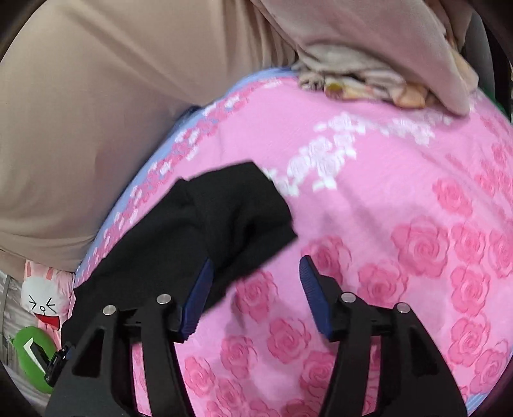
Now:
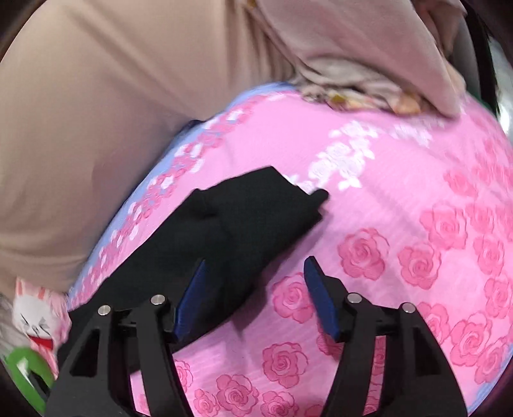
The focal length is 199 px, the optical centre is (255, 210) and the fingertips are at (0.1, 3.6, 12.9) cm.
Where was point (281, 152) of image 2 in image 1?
[266, 144]
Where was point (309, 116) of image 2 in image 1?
[300, 107]
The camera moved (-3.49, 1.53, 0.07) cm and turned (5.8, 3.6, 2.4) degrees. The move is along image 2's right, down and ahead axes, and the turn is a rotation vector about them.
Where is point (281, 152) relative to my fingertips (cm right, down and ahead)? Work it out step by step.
Match in image 1: (266, 144)
Lens distortion: small
Without the rotation = (266, 144) rotated by (-5.8, -3.6, -2.4) degrees = (251, 166)
Parallax in x = 251 - 281 = -30 px
Pixels from centre = 251 - 255 = -4 px
Depth = (focal length × move right - pixels from centre × move ahead) / parallax = (199 × (-3.49) - (-4) × 0.07) / (-30) = (-694.51 - (-0.28)) / (-30) = -694.23 / (-30) = 23.1 cm
Right of the camera ≈ 3.2 cm
Down from the camera ≈ -7.0 cm
From the fingertips = (right, down, depth) - fingertips = (3.2, -7.0, 23.1) - (0.1, 3.6, 12.9) = (3.1, -10.6, 10.2) cm
If I closed now, would that point be between the fingertips? no
